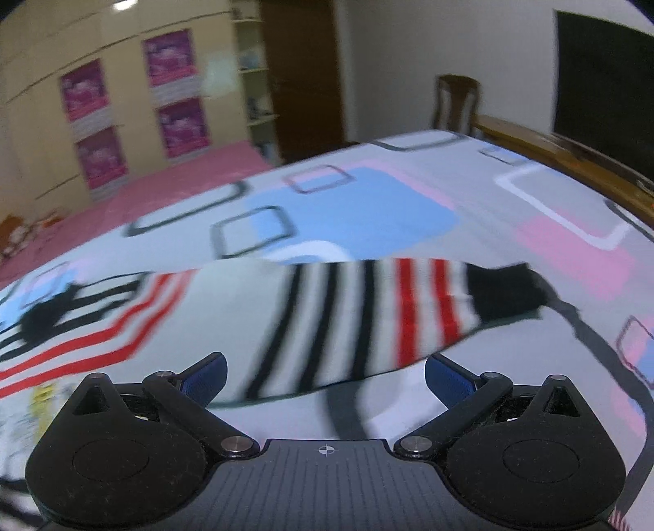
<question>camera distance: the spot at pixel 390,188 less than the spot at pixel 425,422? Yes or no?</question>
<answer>No.</answer>
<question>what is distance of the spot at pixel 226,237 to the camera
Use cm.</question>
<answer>Around 40.4 cm.</answer>
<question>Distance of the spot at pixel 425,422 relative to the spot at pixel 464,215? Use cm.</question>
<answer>Around 29.6 cm.</answer>
